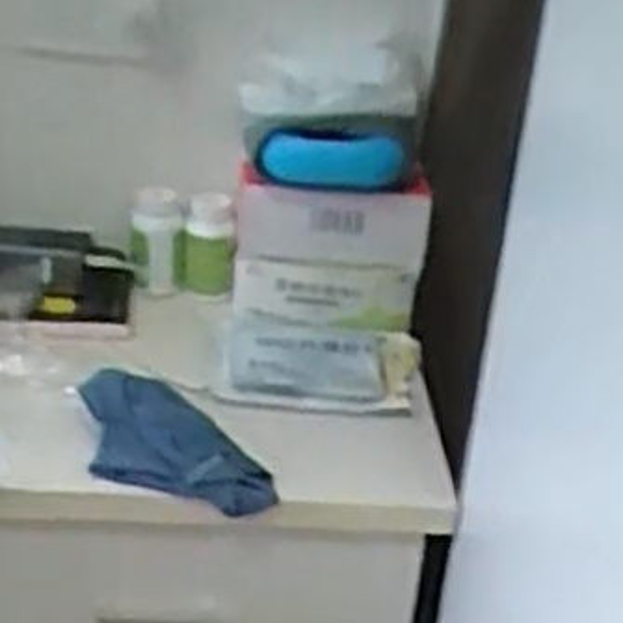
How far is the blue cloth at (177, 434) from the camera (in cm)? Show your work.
Edges: (77, 387), (277, 503)
True span: about 18.8 cm
Apparent span = sqrt((277 - 77)^2 + (503 - 387)^2) = 231 px
Focal length: about 1380 px
Depth = focal length * true span / apparent span = 1380 * 18.8 / 231 = 112.3 cm
